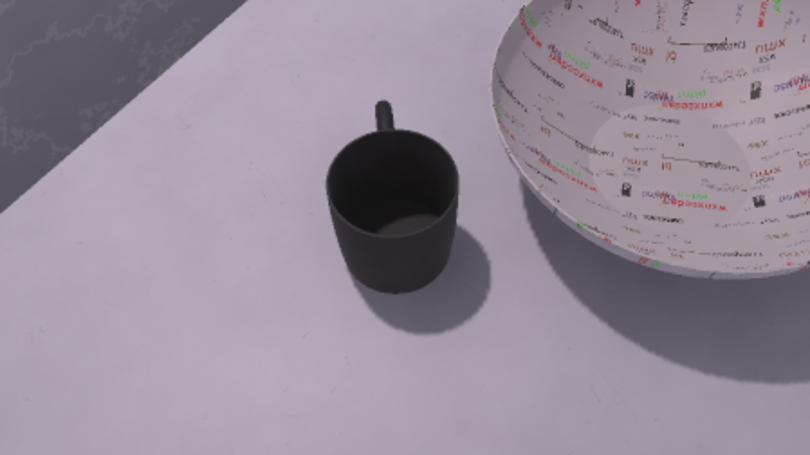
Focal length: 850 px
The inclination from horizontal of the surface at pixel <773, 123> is 36 deg.
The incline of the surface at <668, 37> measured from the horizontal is 41 deg.
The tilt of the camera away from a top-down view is 33 deg.
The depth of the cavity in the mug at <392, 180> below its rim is 6.3 cm.
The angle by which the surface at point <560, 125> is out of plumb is 53 deg.
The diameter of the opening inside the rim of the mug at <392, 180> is 6.8 cm.
